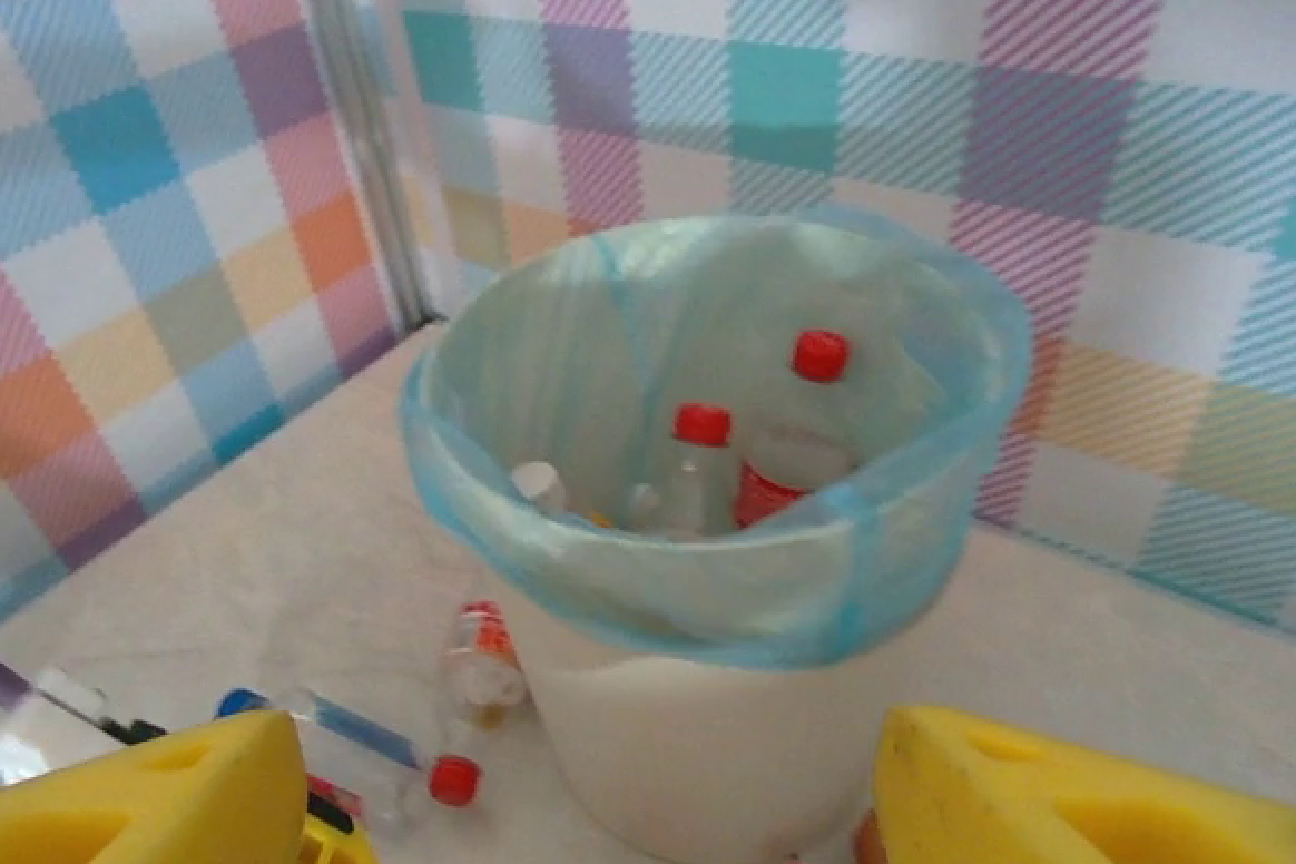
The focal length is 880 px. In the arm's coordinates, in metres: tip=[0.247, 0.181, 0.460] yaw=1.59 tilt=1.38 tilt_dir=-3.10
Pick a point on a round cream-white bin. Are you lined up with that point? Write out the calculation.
Round cream-white bin: at (713, 682)
Spot straight below the gripper: below the picture
Offset right in the picture ≈ 0.032 m
Offset up in the picture ≈ 0.170 m
Picture right, in the arm's axes = (cos(yaw), sin(yaw)) = (cos(1.59), sin(1.59)) = (-0.019, 1.000)
Picture up, in the arm's axes = (-sin(yaw), cos(yaw)) = (-1.000, -0.019)
Move = offset right * picture right + offset up * picture up = 0.032 * (-0.019, 1.000) + 0.170 * (-1.000, -0.019) = (-0.171, 0.029) m
Goal = tip + move = (0.247, 0.181) + (-0.171, 0.029) = (0.076, 0.210) m
Length of the move = sqrt((-0.171)^2 + 0.029^2) = 0.173 m
Lined up (within 0.02 m)? 0.173 >= 0.02, so no
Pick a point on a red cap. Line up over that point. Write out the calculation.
Red cap: at (700, 421)
Spot straight below the gripper: below the picture
Offset right in the picture ≈ 0.044 m
Offset up in the picture ≈ 0.320 m
Picture right, in the arm's axes = (cos(yaw), sin(yaw)) = (cos(1.59), sin(1.59)) = (-0.019, 1.000)
Picture up, in the arm's axes = (-sin(yaw), cos(yaw)) = (-1.000, -0.019)
Move = offset right * picture right + offset up * picture up = 0.044 * (-0.019, 1.000) + 0.320 * (-1.000, -0.019) = (-0.321, 0.038) m
Goal = tip + move = (0.247, 0.181) + (-0.321, 0.038) = (-0.074, 0.219) m
Length of the move = sqrt((-0.321)^2 + 0.038^2) = 0.323 m
Already lined up (within 0.02 m)? 0.323 >= 0.02, so no
